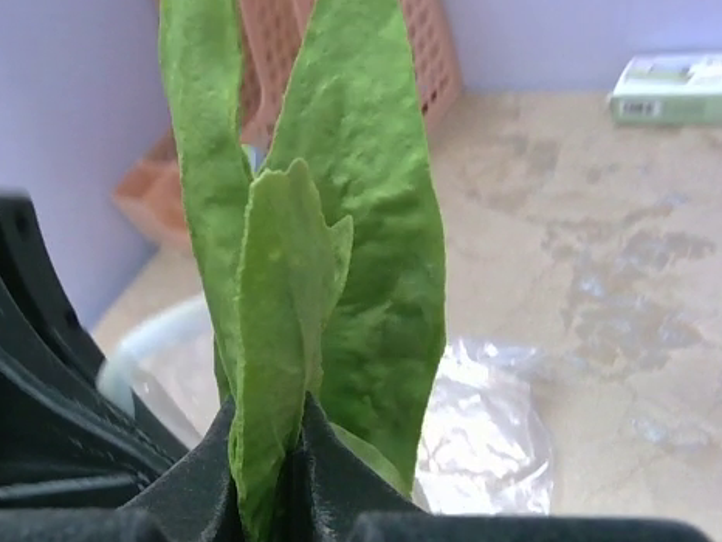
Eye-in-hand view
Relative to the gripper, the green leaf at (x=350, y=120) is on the right.
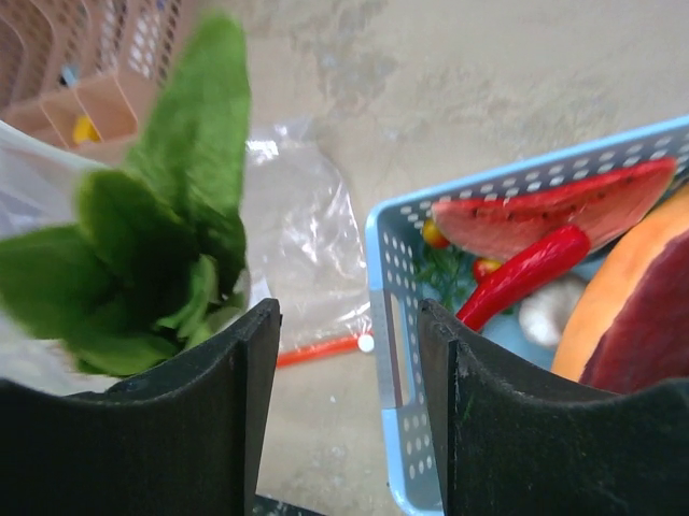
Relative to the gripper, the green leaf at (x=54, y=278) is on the left.
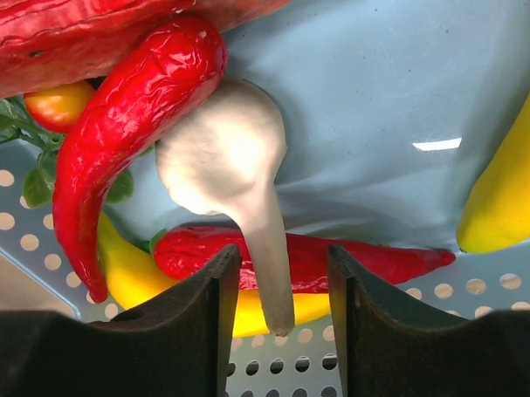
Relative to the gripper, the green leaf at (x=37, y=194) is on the left.
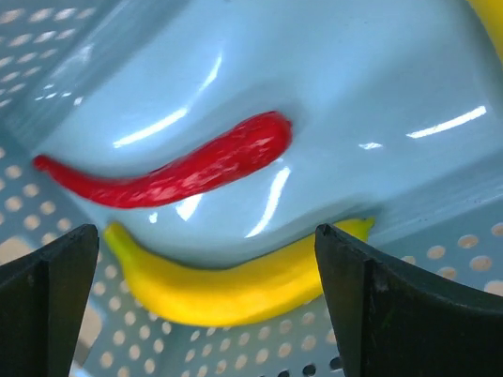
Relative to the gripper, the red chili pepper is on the right.
